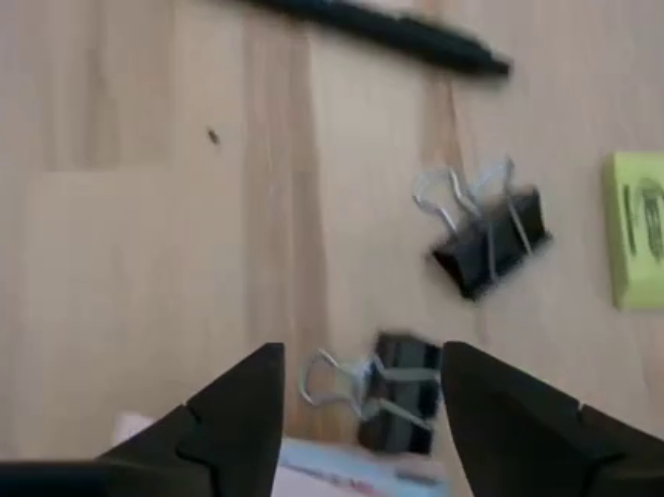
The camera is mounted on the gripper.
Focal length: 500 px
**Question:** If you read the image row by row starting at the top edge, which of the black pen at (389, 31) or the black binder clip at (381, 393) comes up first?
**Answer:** the black pen

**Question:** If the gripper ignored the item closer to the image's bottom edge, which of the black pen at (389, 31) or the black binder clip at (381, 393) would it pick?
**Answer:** the black pen

